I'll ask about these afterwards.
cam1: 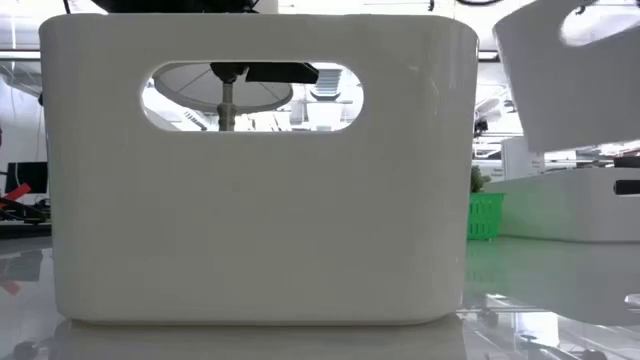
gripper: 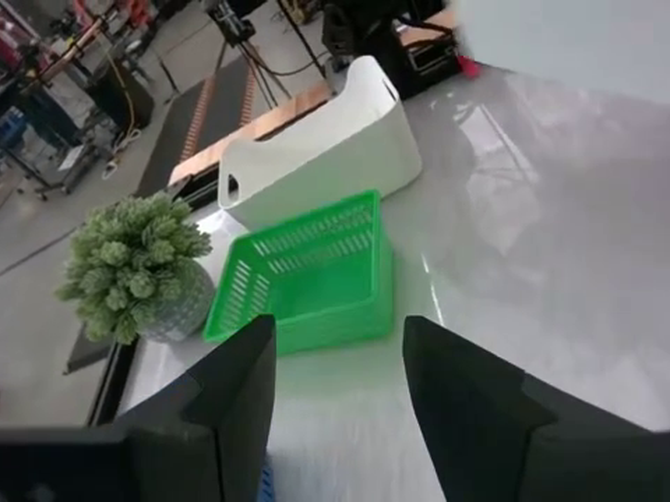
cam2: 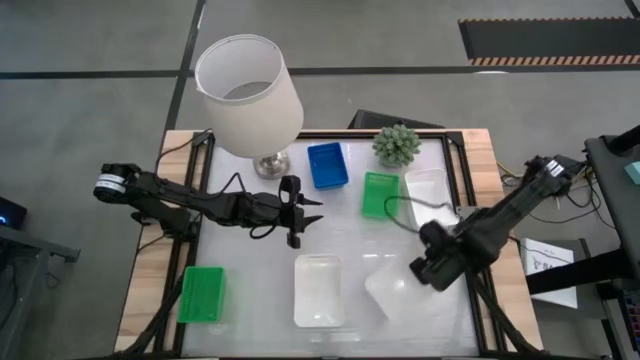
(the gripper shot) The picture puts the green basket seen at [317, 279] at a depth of 0.418 meters.
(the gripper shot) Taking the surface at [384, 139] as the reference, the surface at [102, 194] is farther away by 2.884 meters.
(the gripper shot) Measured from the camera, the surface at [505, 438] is 0.065 meters away.
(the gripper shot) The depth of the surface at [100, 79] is 3.521 meters.
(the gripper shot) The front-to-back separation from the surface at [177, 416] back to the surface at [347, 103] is 0.450 meters.
